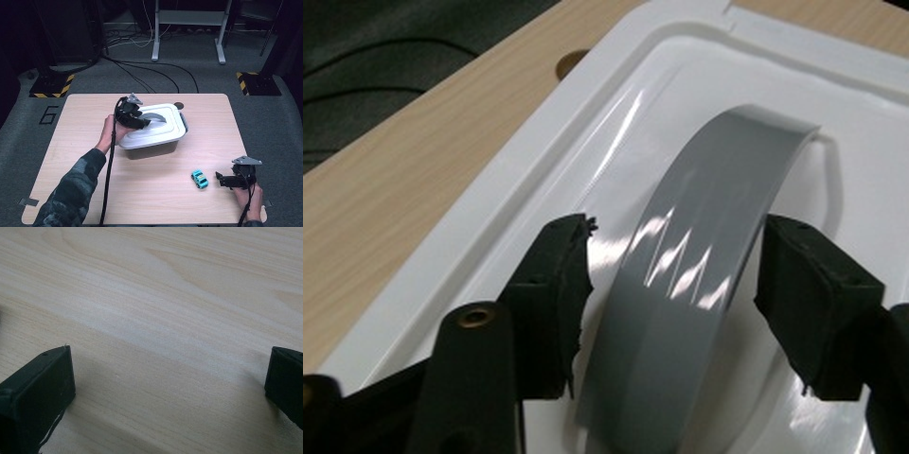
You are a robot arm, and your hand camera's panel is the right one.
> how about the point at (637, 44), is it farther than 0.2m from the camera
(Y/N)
Y
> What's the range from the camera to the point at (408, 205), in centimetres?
I'd estimate 30.5cm.
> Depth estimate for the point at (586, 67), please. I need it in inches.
I'd say 11.9in.
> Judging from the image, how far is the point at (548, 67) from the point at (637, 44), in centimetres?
Estimated: 9.1cm.
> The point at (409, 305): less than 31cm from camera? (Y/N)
Y
